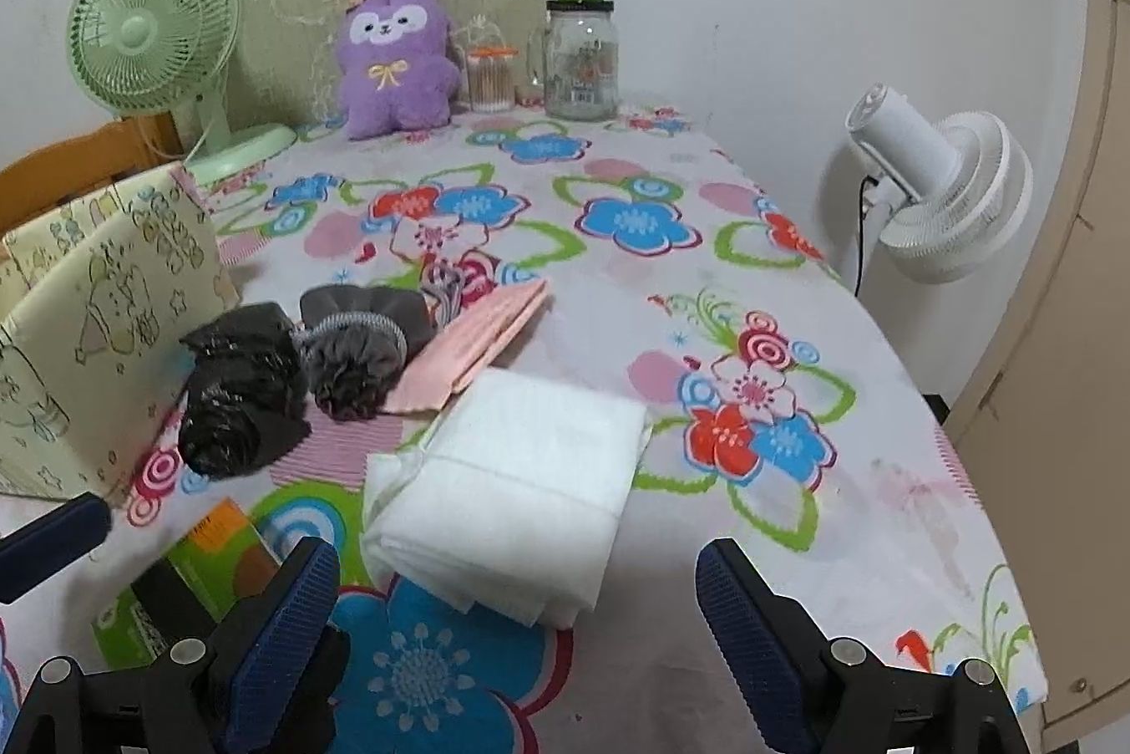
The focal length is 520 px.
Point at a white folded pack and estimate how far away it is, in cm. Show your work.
Pixel: (511, 494)
Edge pixels: (385, 453), (617, 527)
Size in the image = sqrt((617 - 385)**2 + (527 - 453)**2) = 244 px
Real size ~ 7.5 cm
Distance from the camera = focal length * real size / size in the image = 520 * 7.5 / 244 = 16.0 cm
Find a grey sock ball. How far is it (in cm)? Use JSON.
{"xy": [357, 343], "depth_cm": 19.2}
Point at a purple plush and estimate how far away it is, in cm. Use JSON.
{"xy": [398, 56], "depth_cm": 46.0}
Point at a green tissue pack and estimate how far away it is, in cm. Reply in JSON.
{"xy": [185, 586], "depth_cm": 12.7}
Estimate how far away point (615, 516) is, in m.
0.151
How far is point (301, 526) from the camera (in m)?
0.172
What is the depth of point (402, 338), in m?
0.205
